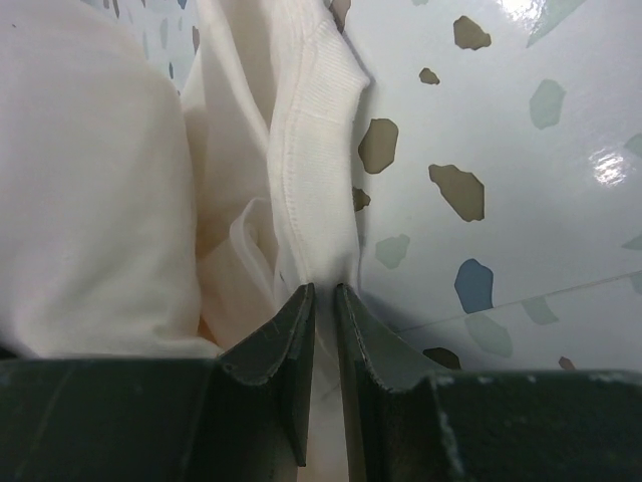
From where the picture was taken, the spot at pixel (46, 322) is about 4 inches away.
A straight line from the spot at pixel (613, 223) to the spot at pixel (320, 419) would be 5 inches long.
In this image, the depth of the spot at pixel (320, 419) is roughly 7 inches.
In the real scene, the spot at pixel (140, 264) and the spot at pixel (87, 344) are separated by 1 inch, point to point.
